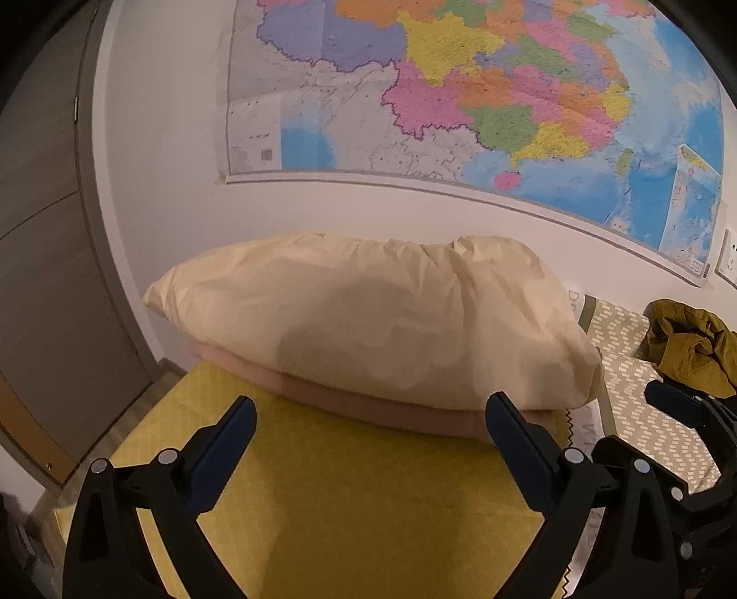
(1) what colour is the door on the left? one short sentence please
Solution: the door is a greyish brown.
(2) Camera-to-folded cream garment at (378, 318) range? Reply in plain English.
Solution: Somewhere near 0.24 meters.
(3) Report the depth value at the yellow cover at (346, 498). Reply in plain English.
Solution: 0.18 meters from the camera.
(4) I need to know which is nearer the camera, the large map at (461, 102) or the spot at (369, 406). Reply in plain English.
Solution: It looks like the spot at (369, 406) is nearer.
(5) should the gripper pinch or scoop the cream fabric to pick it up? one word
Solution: pinch
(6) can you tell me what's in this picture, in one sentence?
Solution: a gripper's dark fingers face a cream piece of fabric lying over something pinkish on a yellow-covered surface, with a colourful map on the wall behind and a crumpled olive-brown cloth off to the right.
